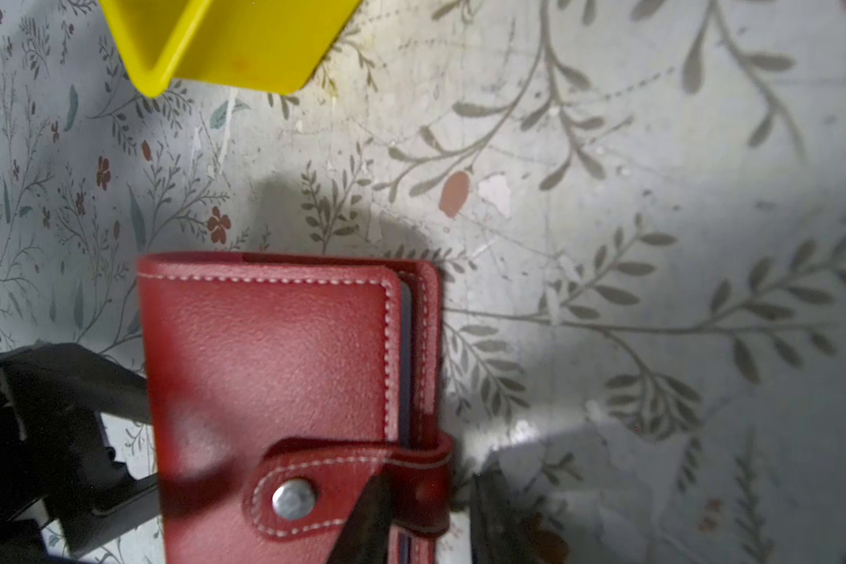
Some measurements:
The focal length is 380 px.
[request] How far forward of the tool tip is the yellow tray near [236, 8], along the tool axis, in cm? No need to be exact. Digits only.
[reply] 3
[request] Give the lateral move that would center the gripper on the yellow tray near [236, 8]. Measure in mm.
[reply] left by 43
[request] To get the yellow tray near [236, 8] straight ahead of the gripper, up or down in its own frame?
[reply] up
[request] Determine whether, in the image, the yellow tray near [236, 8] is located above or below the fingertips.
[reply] above
